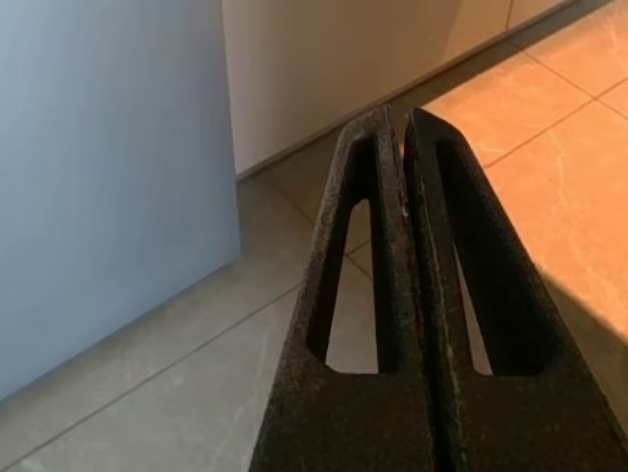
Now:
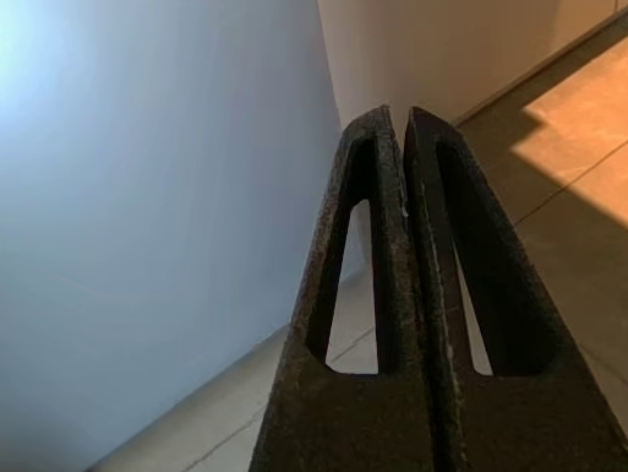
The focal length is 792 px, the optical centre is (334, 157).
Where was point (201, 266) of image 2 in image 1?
[71, 243]
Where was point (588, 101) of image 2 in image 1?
[471, 112]
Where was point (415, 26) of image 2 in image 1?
[314, 21]
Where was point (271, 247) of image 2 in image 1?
[147, 228]
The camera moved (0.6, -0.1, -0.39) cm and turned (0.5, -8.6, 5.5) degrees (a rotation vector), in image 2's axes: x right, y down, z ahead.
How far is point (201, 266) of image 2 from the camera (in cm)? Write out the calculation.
In image 1: (71, 243)
Lens distortion: small
With the camera's turn undone = (71, 243) rotated by (-0.5, 8.6, -5.5) degrees = (207, 265)
Parallax in x = 207 - 201 = 6 px, too small to triangulate
Estimated depth ~ 93.3 cm
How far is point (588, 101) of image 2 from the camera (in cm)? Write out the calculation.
In image 1: (471, 112)
Lens distortion: small
With the camera's turn undone = (471, 112) rotated by (-0.5, 8.6, -5.5) degrees = (592, 98)
Parallax in x = 592 - 588 = 4 px, too small to triangulate
Estimated depth ~ 134.7 cm
